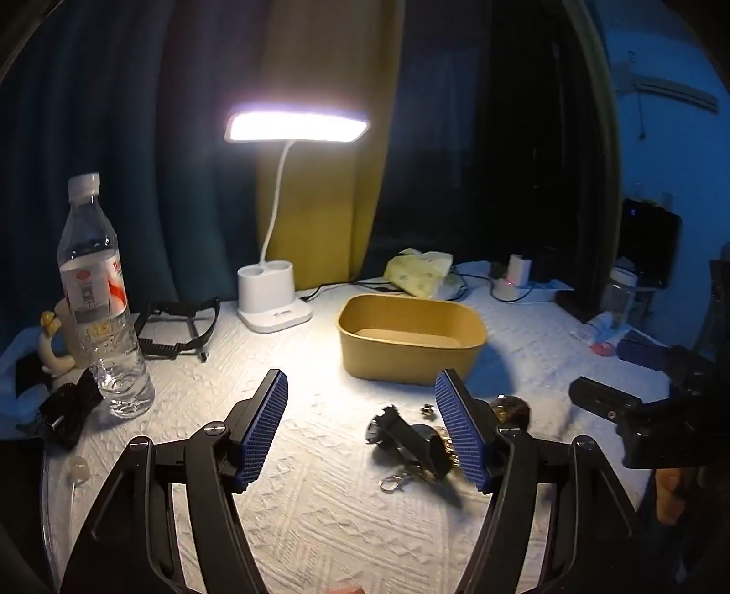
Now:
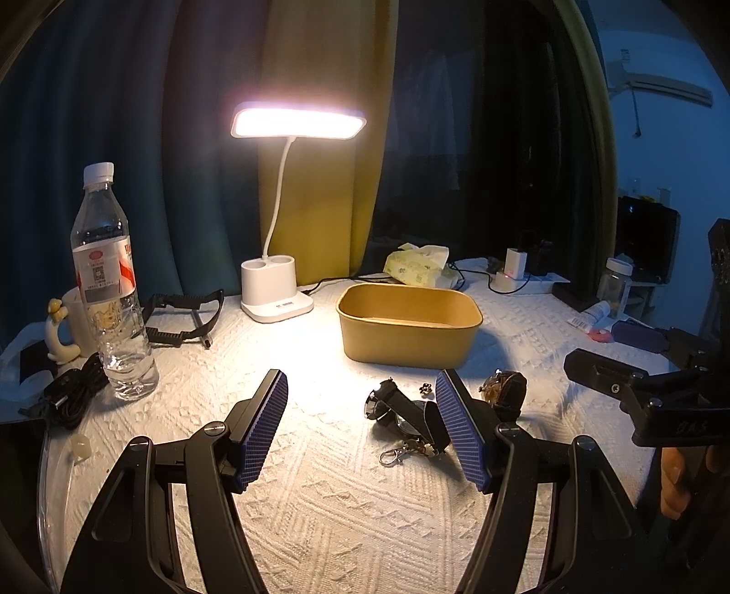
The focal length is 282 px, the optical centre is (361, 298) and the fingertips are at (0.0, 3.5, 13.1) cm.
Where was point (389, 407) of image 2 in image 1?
[390, 434]
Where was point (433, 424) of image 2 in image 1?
[434, 450]
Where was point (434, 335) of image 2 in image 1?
[438, 355]
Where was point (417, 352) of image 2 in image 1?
[419, 369]
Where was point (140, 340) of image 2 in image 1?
[134, 357]
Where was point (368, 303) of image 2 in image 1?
[369, 314]
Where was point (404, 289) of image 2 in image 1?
[406, 302]
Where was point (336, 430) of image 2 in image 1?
[336, 454]
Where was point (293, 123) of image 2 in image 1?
[292, 126]
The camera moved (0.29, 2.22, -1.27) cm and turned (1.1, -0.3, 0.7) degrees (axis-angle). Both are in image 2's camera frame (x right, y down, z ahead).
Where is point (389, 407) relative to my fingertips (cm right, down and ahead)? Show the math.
In image 1: (390, 434)
Lens distortion: too large to triangulate
Depth by eye ≈ 19.8 cm
Right of the camera ≈ 2.0 cm
Down from the camera ≈ 8.1 cm
From the fingertips = (right, down, depth) − fingertips = (2.0, 8.1, 19.8) − (0.0, 3.5, 13.1) = (2.0, 4.6, 6.7) cm
Between the fingers? no
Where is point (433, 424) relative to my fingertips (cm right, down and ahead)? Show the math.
In image 1: (434, 450)
Lens distortion: too large to triangulate
Depth by eye ≈ 17.2 cm
Right of the camera ≈ 4.8 cm
Down from the camera ≈ 8.5 cm
From the fingertips = (right, down, depth) − fingertips = (4.8, 8.5, 17.2) − (0.0, 3.5, 13.1) = (4.8, 5.0, 4.1) cm
Between the fingers? no
